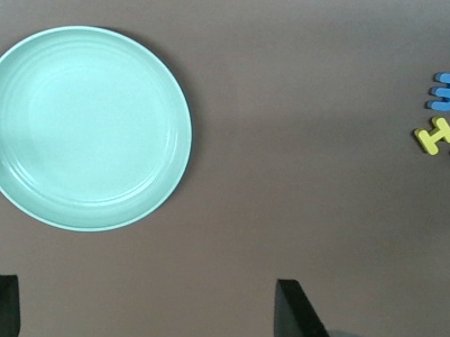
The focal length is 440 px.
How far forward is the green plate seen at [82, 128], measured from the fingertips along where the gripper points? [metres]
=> 0.263
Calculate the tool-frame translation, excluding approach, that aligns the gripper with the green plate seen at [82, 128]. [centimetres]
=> left by 8.0; up by 4.7
